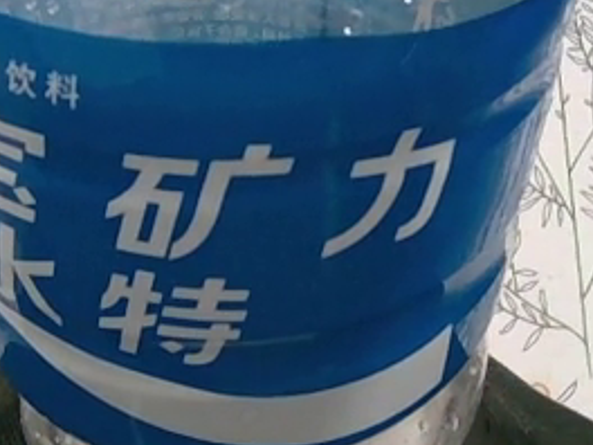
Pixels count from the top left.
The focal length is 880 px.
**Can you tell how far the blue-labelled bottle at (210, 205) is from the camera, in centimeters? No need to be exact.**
6

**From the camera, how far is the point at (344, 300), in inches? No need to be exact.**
3

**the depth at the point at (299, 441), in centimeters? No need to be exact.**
8

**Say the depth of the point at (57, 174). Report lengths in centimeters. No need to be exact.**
6

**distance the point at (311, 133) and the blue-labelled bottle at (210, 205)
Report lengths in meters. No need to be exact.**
0.01

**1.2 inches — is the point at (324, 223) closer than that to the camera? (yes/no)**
No

